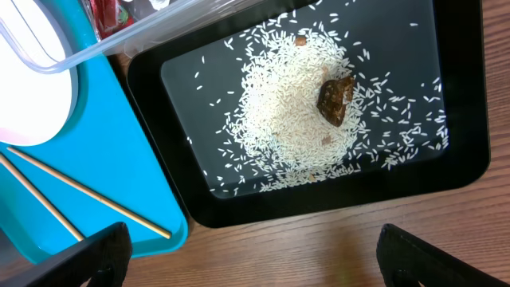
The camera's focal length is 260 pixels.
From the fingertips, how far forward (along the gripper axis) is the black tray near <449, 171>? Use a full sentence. The along-axis distance from the fingertips to the black tray near <449, 171> works out to 13.1cm.
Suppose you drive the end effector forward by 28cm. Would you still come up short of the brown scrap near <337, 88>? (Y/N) N.
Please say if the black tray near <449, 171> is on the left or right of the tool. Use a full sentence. In the photo, the black tray near <449, 171> is found to the right of the gripper.
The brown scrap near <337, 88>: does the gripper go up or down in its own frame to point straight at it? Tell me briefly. Go up.
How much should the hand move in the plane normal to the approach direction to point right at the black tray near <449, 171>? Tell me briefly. Move 17.8cm to the right and 5.0cm down.
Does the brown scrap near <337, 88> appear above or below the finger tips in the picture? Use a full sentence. In the picture, the brown scrap near <337, 88> is above the finger tips.
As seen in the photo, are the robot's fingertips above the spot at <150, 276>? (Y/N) Y.
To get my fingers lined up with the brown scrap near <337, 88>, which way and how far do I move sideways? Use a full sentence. The lateral shift required before the jaws line up with the brown scrap near <337, 88> is 7.0cm to the right.
